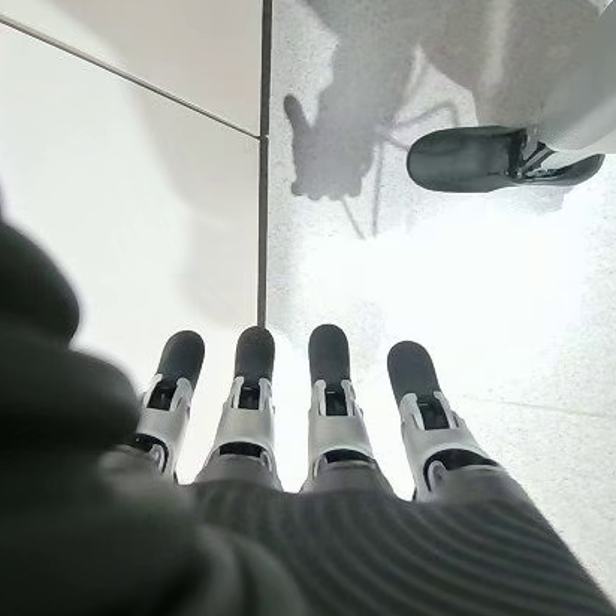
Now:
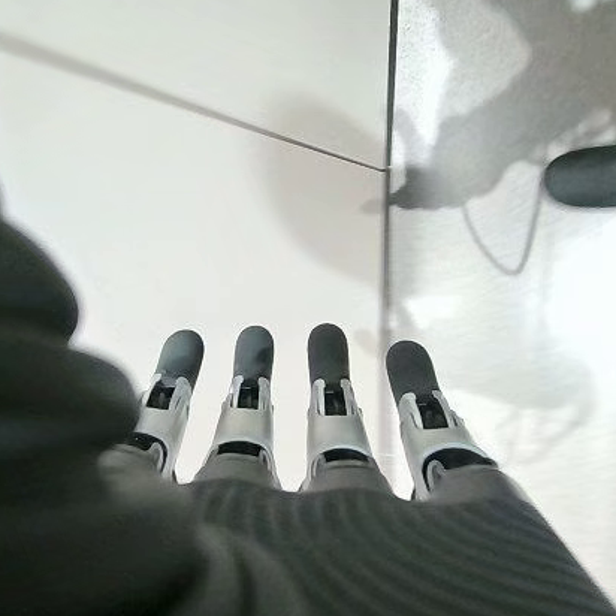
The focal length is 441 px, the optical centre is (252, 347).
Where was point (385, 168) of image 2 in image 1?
[260, 135]
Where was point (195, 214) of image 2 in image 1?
[20, 164]
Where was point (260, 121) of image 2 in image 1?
[109, 58]
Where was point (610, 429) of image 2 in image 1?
[462, 396]
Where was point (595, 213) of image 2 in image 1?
[452, 194]
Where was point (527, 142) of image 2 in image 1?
[393, 123]
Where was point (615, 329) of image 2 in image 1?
[466, 305]
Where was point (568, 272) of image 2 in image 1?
[429, 251]
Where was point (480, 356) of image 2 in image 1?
[353, 331]
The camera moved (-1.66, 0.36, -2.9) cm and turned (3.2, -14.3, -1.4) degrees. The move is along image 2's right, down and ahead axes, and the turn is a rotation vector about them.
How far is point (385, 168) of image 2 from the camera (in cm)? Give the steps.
Match in image 1: (260, 135)
Lens distortion: small
Corrected for the turn = (260, 135) rotated by (-3.2, 14.3, 1.4) degrees = (376, 159)
Shift in x = 376 - 385 = -9 px, too small to triangulate
Depth ≈ 46.4 cm
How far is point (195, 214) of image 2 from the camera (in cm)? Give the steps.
Match in image 1: (20, 164)
Lens distortion: small
Corrected for the turn = (20, 164) rotated by (-3.2, 14.3, 1.4) degrees = (153, 203)
Shift in x = 153 - 195 = -42 px
Pixels from centre = 153 - 252 = -99 px
Depth = (focal length × move right - pixels from centre × move ahead) / shift = (441 × (-1.66) - (-99) × (-2.9)) / (-42) = (-732.06 - 287.1) / (-42) = -1019.16 / (-42) = 24.3 cm
